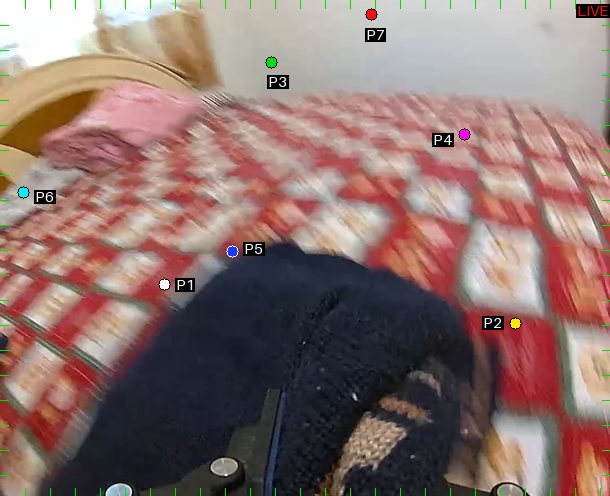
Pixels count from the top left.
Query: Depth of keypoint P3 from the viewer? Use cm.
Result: Somewhere near 195.0 centimetres.
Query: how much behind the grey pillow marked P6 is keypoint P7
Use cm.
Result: Estimated 70.6 centimetres.
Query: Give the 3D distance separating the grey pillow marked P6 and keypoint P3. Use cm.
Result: I'd say 157.0 centimetres.
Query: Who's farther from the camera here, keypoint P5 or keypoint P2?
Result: Farther: keypoint P5
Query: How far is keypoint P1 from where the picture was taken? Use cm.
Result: Roughly 41.5 centimetres from the viewpoint.
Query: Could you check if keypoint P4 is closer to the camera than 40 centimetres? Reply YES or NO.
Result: NO.
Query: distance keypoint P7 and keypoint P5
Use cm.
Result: I get 191.3 centimetres.
